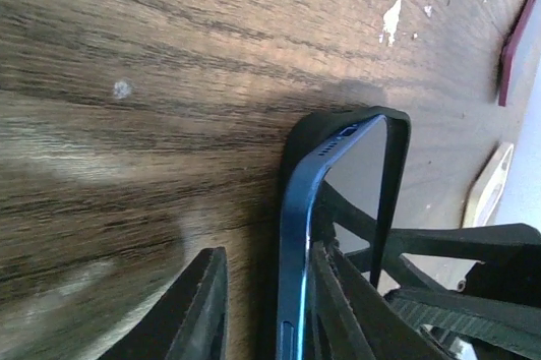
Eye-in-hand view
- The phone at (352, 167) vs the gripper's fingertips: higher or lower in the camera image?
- Higher
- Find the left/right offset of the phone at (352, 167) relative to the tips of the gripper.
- Right: 33 millimetres
